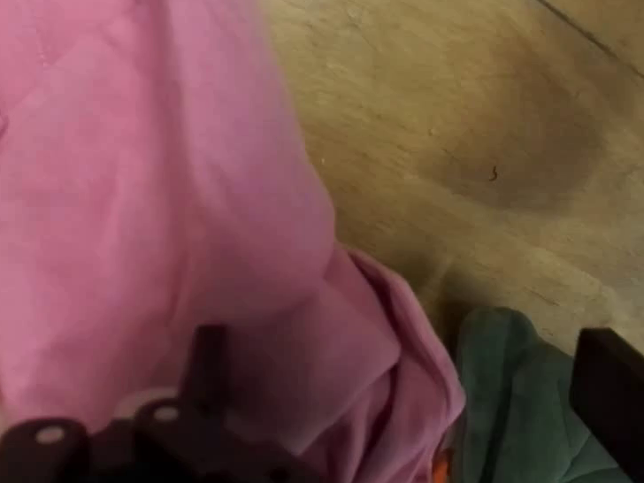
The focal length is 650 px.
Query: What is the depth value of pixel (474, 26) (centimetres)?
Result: 24.0 cm
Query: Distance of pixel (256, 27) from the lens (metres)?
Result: 0.198 m
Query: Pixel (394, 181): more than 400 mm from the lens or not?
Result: no
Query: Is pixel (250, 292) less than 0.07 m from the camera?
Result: no
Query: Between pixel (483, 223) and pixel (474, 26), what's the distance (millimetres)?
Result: 74 mm
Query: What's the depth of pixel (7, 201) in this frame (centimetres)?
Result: 19.2 cm
